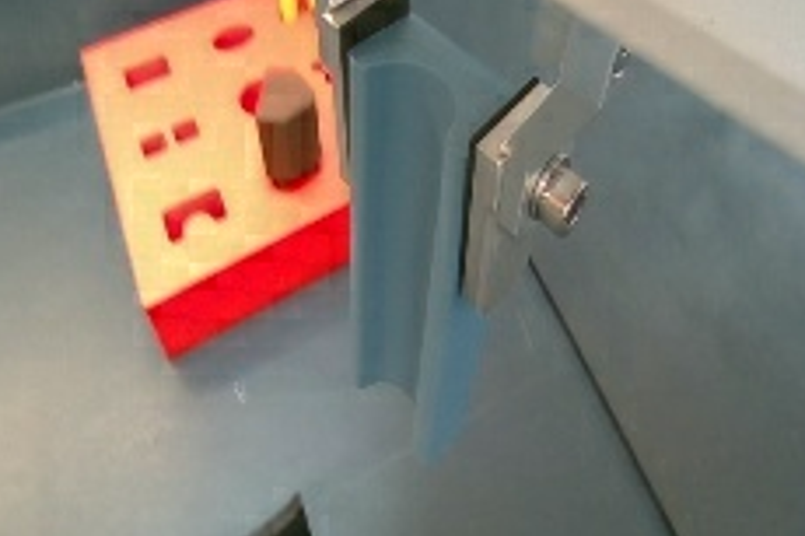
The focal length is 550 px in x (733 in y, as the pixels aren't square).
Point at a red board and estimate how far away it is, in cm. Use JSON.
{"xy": [211, 243], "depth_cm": 37.0}
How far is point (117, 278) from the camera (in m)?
0.417
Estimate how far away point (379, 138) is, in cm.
13.8
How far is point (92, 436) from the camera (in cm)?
36.1
